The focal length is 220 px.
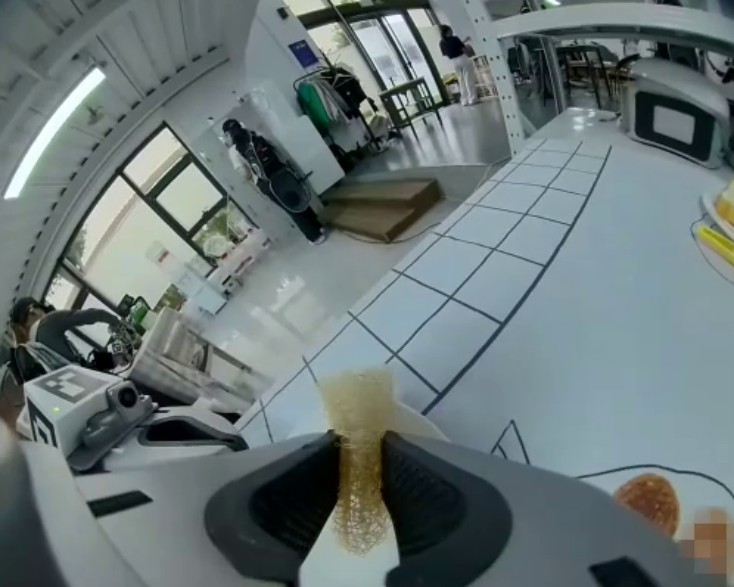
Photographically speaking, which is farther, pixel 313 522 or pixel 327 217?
pixel 327 217

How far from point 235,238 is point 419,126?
11.376 feet

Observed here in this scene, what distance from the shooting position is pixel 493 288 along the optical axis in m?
0.168

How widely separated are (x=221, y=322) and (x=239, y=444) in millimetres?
3067

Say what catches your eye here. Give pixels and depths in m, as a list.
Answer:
- sponge (360, 394): 0.094 m

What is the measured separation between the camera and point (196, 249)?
2926mm

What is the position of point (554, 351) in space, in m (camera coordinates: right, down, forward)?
(0.119, 0.033, 0.113)

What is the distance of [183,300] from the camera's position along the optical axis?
2916mm

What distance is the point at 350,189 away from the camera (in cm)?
270.3

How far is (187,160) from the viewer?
8.109 ft

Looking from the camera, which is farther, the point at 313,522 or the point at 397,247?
the point at 397,247

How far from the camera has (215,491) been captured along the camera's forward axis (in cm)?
4.0

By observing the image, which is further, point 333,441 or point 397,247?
point 397,247

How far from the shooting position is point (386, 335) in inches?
7.40

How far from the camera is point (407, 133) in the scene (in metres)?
3.279

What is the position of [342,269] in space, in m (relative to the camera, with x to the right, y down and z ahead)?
(-0.210, -0.214, 1.940)

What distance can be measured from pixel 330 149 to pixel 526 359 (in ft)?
12.550

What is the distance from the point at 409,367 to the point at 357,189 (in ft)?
8.921
